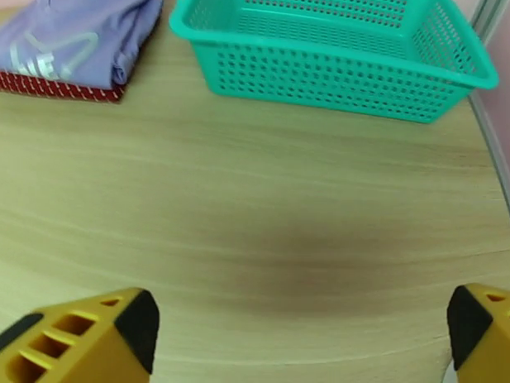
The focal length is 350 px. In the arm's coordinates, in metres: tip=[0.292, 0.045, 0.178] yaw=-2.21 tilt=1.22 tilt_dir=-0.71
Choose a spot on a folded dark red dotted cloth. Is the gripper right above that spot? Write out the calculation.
Folded dark red dotted cloth: pixel (48, 86)
Going straight down, the gripper lands at: (258, 364)
Offset right in the image ≈ -0.276 m
Offset up in the image ≈ 0.245 m
Image right, in the arm's axes = (cos(yaw), sin(yaw)) = (cos(-2.21), sin(-2.21)) = (-0.597, -0.803)
Image up, in the arm's axes = (-sin(yaw), cos(yaw)) = (0.803, -0.597)
Move = offset right × image right + offset up × image up = -0.276 × (-0.597, -0.803) + 0.245 × (0.803, -0.597) = (0.362, 0.075) m
Goal = tip + move = (0.292, 0.045) + (0.362, 0.075) = (0.654, 0.120) m
Distance to move = √(0.362² + 0.075²) = 0.370 m
Lined up (within 0.02 m)? 0.370 ≥ 0.02, so no
